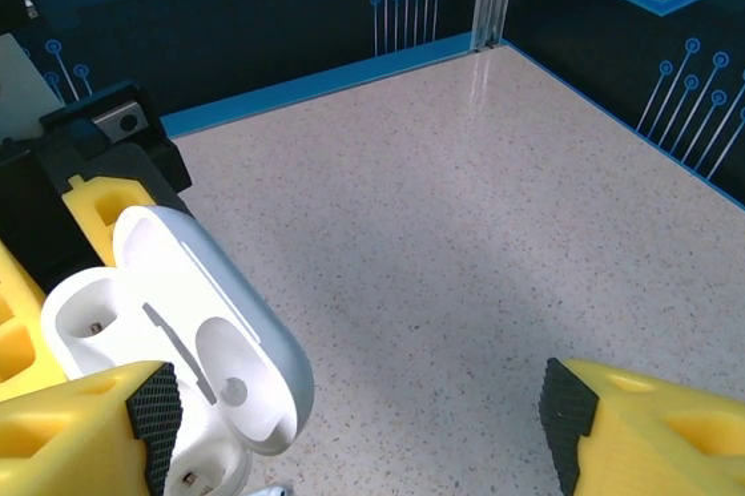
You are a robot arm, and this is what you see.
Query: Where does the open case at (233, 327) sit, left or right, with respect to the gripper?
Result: left
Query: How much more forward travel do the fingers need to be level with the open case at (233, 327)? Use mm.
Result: 10 millimeters
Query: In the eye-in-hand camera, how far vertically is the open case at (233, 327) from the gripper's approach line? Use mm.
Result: up 4 millimeters
